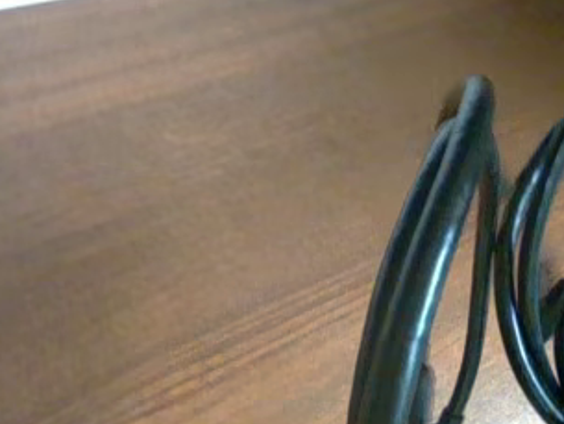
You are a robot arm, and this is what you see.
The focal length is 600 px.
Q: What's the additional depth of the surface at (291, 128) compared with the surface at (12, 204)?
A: About 101 mm.
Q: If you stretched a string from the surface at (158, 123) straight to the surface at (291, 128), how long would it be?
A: About 124 mm.
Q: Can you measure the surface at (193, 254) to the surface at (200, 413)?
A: About 132 mm.
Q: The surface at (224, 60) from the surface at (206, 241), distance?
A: About 218 mm.
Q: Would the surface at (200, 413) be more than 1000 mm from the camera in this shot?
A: No.
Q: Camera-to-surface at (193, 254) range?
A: About 507 mm.
